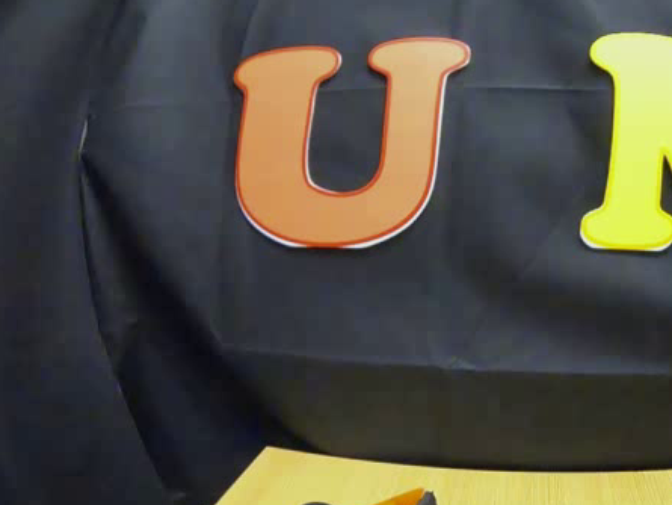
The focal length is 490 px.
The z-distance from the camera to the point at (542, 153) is 51.6cm.
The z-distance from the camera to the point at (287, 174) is 65.1cm.
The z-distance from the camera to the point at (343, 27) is 62.4cm.
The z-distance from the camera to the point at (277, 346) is 67.4cm.
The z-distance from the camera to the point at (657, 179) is 46.0cm.
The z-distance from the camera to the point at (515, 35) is 52.5cm.
